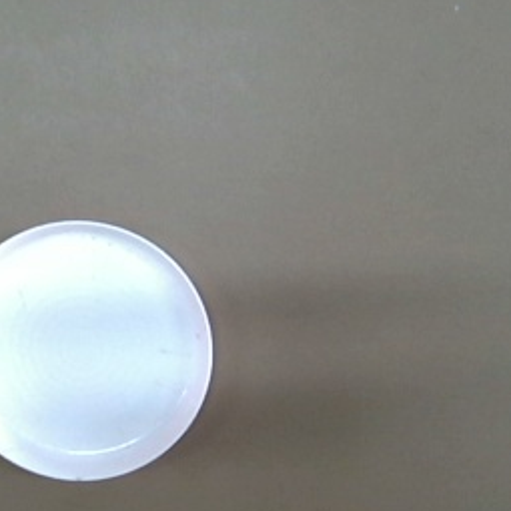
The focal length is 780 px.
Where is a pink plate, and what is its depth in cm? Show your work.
Pixel: (79, 347)
Endpoints: (79, 221), (79, 479)
Size in pixels = 479 - 221 = 258 px
Actual size: about 18.5 cm
Depth = focal length * actual size / size in pixels = 780 * 18.5 / 258 = 55.9 cm
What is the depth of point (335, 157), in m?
0.534
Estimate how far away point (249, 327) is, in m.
0.554
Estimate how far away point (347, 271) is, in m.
0.547
